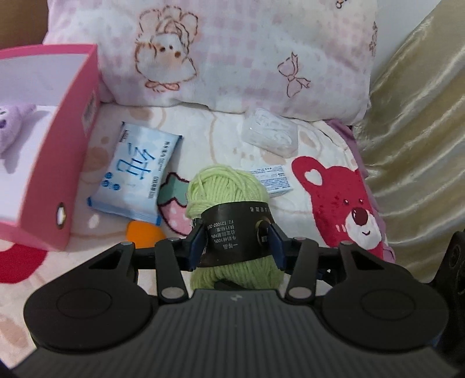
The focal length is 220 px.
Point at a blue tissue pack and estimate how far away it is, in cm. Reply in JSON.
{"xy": [137, 177], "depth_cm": 21.8}
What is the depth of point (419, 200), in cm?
48.7
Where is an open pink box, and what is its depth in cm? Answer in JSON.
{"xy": [58, 180], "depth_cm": 14.4}
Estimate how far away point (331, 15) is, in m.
0.278
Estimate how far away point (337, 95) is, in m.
0.371
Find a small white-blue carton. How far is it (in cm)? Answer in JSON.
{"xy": [273, 180], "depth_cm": 29.2}
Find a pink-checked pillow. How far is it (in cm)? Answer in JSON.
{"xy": [232, 52], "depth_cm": 28.3}
